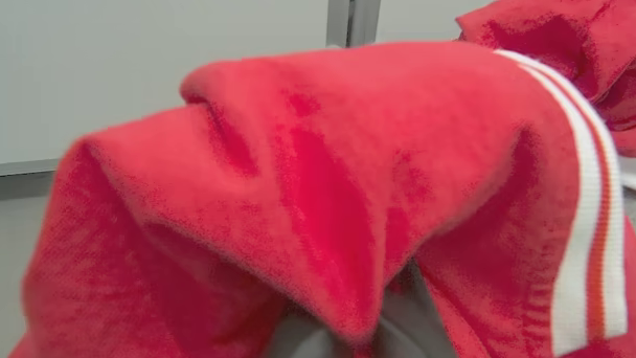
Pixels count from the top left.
In this picture, how far from the camera is pixel 29,216 (inches)?

Around 31.0 inches

In this picture, how far from the camera is pixel 381,21 (inches)?

Around 30.2 inches

In this picture, how far from the camera is pixel 31,156 (inches)?

Around 30.0 inches

In this picture, how far from the camera is pixel 161,24 (inches)?

Around 27.3 inches

In this picture, how far from the camera is pixel 438,4 (inches)?

Around 30.4 inches

In this picture, how far from the camera is pixel 174,1 (inches)?

Around 26.8 inches

